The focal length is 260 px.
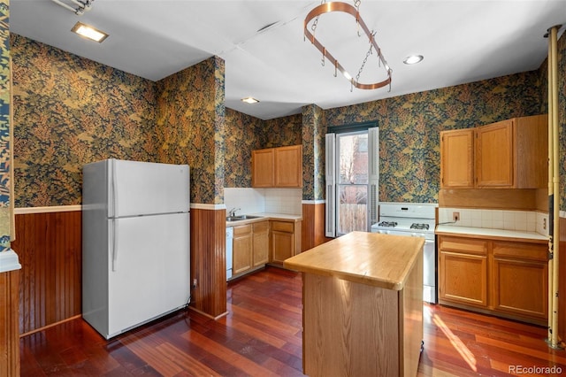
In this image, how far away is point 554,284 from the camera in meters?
2.21

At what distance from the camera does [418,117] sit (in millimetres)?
3678

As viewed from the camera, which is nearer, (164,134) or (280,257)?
(164,134)

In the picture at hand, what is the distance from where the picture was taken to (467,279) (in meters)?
2.83

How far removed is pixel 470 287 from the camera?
2.81 m

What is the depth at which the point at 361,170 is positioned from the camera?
4172 mm

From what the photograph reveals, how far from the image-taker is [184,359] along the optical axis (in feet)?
6.70

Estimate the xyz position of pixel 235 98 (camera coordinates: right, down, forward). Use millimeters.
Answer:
(-728, -1381, 4008)

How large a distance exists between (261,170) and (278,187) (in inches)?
18.8

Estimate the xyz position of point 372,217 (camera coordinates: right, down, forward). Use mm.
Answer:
(1372, 439, 3982)

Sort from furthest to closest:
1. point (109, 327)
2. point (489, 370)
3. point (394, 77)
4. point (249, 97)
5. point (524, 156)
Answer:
point (249, 97) > point (394, 77) > point (524, 156) > point (109, 327) > point (489, 370)

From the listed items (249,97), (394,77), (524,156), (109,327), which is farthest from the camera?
(249,97)

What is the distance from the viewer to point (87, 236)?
8.54 feet

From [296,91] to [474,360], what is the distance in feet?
11.3

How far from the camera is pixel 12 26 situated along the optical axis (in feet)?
7.14

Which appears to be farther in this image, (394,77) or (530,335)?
(394,77)

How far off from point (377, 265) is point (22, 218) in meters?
3.00

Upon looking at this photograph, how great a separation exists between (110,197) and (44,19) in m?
1.53

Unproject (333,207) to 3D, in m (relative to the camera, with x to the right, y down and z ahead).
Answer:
(0.85, 0.32, 4.36)

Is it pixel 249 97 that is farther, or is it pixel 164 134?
pixel 249 97

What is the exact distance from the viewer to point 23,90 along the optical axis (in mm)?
2346

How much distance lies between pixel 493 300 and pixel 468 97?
242 centimetres

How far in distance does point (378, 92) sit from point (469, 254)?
233 cm
